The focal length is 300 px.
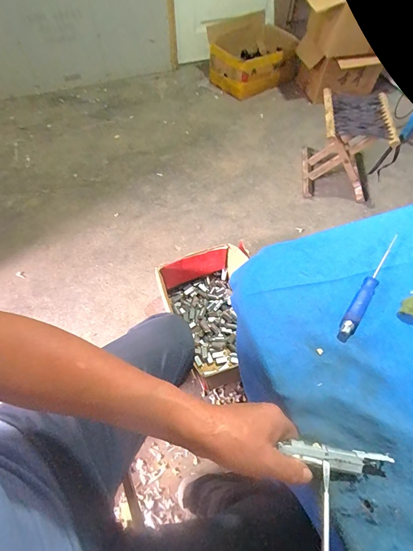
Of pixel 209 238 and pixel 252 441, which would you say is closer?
pixel 252 441

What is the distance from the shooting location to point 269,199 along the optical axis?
54.55 inches

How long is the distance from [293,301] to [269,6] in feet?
7.794

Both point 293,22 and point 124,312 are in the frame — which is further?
point 293,22

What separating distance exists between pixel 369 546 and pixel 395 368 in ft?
0.574

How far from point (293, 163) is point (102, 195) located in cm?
93.5

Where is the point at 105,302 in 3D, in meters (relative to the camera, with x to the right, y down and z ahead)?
(-0.366, 0.099, 1.096)

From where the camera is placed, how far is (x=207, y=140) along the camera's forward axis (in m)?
1.601

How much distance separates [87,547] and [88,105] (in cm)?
197.9

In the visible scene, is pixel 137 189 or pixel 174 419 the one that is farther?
pixel 137 189

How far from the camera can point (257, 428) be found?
0.279 m

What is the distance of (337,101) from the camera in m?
1.261

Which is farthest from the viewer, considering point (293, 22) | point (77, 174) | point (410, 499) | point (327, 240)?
point (293, 22)

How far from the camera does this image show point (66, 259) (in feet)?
3.843

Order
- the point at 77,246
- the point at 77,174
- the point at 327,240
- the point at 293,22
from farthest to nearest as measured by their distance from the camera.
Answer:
the point at 293,22, the point at 77,174, the point at 77,246, the point at 327,240

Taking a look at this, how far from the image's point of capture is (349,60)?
1.572 meters

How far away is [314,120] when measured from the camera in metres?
1.665

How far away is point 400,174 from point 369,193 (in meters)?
0.237

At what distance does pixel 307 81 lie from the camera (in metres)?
1.798

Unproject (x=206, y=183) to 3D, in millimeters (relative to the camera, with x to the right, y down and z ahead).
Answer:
(1, -436, 1438)

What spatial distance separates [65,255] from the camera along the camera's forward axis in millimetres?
1183

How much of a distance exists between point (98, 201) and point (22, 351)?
1.208 m

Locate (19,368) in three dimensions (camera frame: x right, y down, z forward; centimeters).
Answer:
(-15.9, 7.9, 25.7)
